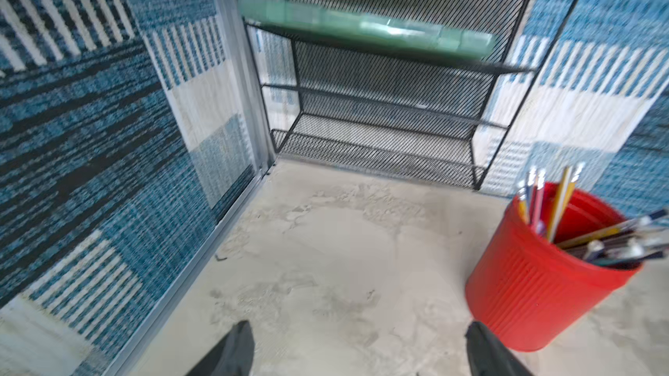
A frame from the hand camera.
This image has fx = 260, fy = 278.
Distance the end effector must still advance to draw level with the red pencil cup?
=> roughly 4.5 inches
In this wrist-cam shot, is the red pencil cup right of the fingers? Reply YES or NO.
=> YES
